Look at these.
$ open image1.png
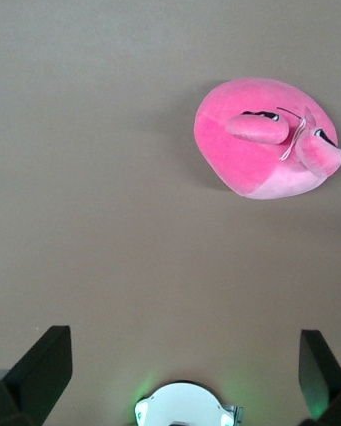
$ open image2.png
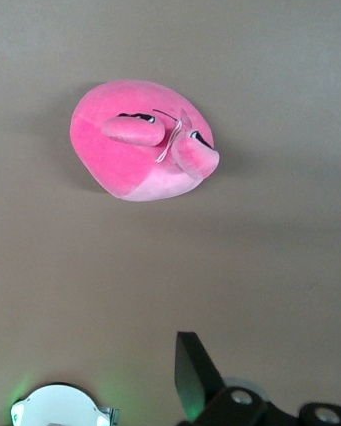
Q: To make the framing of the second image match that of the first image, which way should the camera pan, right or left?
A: left
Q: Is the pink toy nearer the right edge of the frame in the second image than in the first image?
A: no
